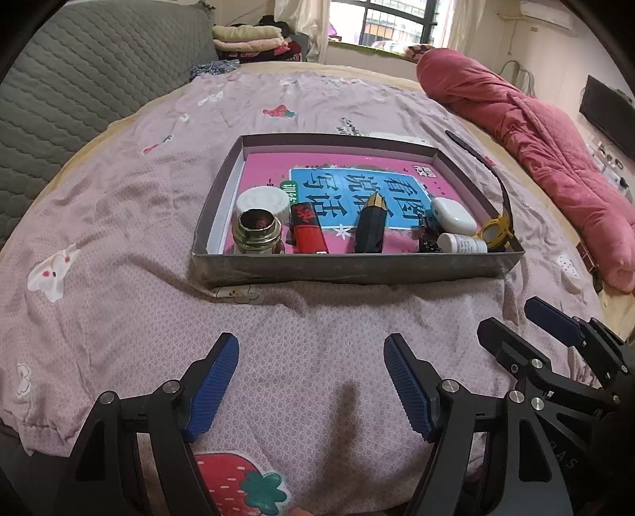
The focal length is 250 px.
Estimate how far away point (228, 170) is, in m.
0.245
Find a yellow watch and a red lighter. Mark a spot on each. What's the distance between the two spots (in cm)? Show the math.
Yellow watch: pixel (496, 230), depth ≈ 19.5 cm
Red lighter: pixel (308, 234), depth ≈ 19.7 cm
Offset across the image ≈ 19.0 cm
Depth offset = 19.7 − 19.5 = 0.2 cm
Distance = √(offset across the image² + depth offset²) = √(19.0² + 0.2²) = 19.0 cm
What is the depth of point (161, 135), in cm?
35.1
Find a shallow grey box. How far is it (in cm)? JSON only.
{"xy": [349, 270], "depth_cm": 17.3}
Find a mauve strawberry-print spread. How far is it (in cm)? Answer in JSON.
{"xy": [119, 246], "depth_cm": 18.4}
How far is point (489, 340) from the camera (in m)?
0.112
